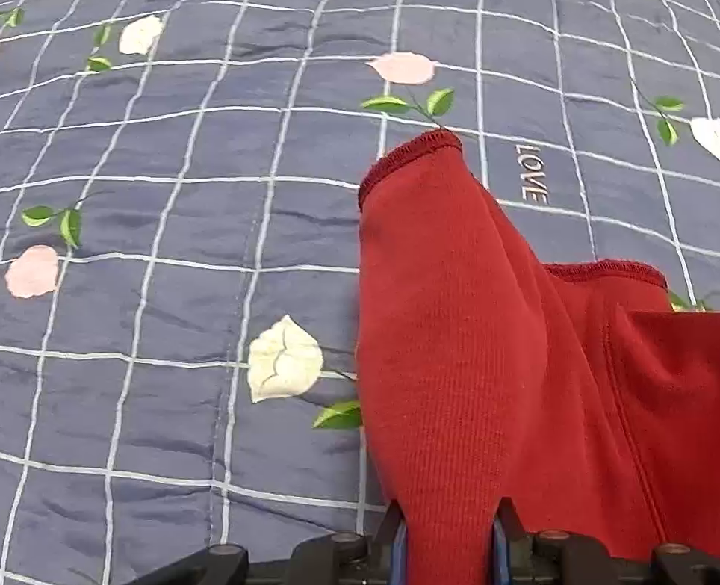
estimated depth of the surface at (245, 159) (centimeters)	37.9
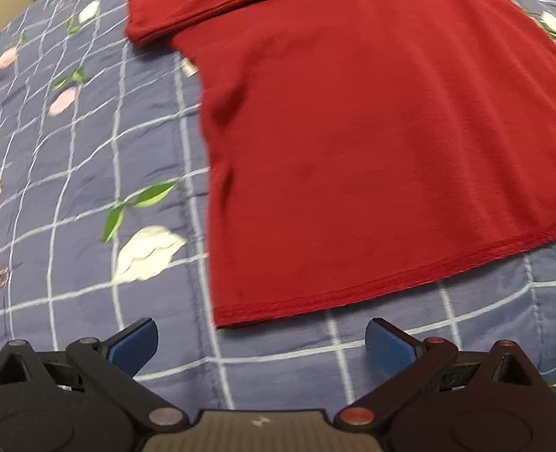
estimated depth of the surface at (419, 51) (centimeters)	24.4
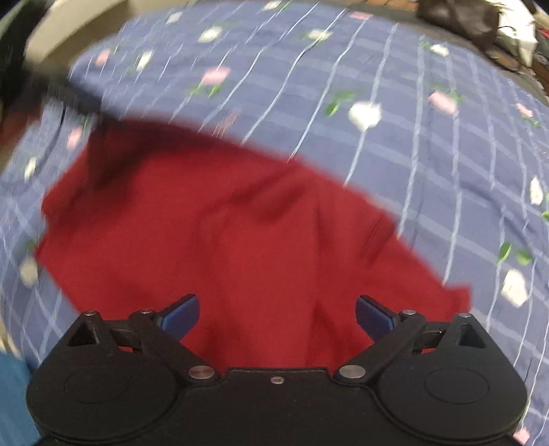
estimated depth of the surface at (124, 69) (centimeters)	44.4
